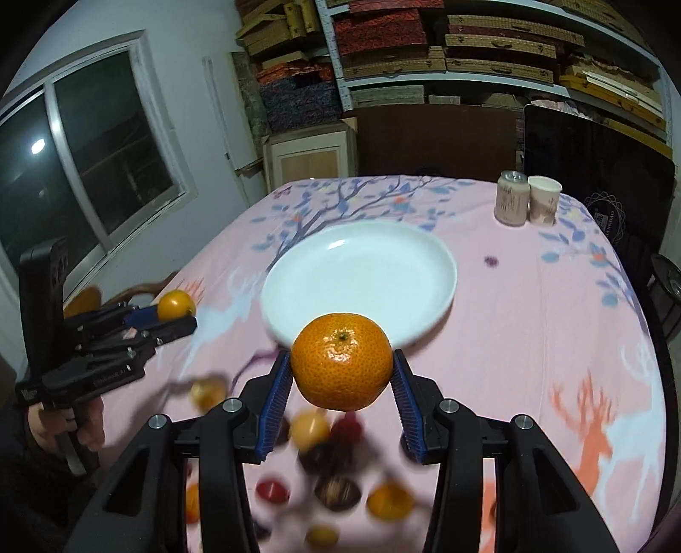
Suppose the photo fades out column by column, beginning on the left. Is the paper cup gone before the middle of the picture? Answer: no
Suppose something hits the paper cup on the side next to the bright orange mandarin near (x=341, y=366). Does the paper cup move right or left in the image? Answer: right
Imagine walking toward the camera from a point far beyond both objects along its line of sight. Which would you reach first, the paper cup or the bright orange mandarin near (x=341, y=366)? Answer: the paper cup
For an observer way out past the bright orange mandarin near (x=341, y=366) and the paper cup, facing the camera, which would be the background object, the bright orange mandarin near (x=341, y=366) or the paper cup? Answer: the bright orange mandarin
